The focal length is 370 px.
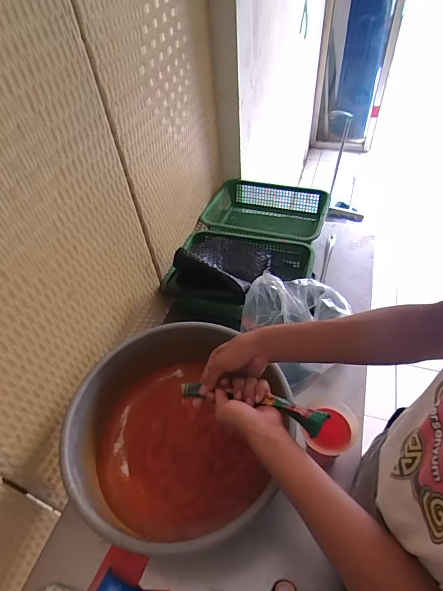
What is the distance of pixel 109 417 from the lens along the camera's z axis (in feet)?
2.331

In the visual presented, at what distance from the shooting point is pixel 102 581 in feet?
1.924

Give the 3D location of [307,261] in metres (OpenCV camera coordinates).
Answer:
(0.235, -0.094, 1.011)

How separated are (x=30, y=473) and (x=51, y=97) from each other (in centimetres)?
60.2

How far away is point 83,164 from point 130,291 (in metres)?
0.293

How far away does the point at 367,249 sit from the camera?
3.557ft

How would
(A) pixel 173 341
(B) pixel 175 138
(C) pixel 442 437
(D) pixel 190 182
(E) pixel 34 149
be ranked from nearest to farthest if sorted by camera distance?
1. (C) pixel 442 437
2. (E) pixel 34 149
3. (A) pixel 173 341
4. (B) pixel 175 138
5. (D) pixel 190 182

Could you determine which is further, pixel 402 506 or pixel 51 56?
pixel 51 56

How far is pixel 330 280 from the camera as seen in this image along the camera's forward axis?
100.7cm

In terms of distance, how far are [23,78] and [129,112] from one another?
243 millimetres

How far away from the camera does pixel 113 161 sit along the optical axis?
26.63 inches

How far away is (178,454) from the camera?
2.155 ft

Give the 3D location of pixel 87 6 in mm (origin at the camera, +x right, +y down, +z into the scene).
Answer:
(-195, -423, 542)

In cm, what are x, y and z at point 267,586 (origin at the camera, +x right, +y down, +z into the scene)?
(7.2, 45.4, 57.8)

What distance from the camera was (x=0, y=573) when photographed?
1.960 ft

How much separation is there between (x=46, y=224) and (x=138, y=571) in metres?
0.575

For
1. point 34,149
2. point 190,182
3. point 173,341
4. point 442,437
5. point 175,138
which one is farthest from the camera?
point 190,182

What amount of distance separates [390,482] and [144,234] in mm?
644

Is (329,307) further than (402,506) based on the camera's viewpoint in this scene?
Yes

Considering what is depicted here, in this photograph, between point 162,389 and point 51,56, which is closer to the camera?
point 51,56

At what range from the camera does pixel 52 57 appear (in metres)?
0.503

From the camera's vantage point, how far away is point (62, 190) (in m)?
0.578

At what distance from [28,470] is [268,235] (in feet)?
2.504
